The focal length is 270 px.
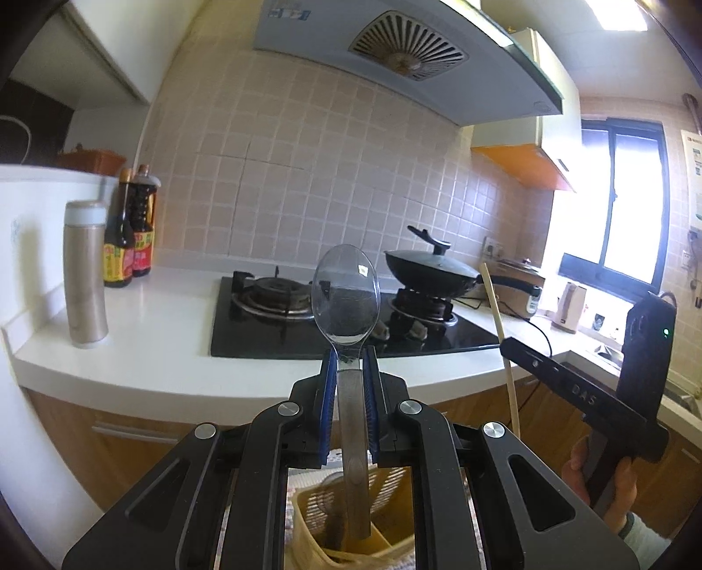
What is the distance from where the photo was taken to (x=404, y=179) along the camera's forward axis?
0.931 m

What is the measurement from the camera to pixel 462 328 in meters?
0.708

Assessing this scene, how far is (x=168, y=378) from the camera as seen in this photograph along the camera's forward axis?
26.3 cm

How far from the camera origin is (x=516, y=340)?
0.194 meters

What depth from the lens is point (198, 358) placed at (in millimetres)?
323

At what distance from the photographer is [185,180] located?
64.4cm

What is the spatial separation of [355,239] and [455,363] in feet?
1.887

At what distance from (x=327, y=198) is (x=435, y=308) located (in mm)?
485

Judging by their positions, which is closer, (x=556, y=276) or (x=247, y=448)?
(x=247, y=448)

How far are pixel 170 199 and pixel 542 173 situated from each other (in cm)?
149.9

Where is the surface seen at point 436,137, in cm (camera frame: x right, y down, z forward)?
(34.4, -61.6, 92.4)

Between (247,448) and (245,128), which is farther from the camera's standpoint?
(245,128)

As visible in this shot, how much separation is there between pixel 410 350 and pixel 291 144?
0.688 meters

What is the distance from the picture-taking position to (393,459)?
0.066 meters

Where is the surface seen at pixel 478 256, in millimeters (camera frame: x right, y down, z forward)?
(623, -167, 1203)

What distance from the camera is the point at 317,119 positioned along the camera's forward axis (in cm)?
74.2

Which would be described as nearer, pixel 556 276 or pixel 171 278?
pixel 171 278
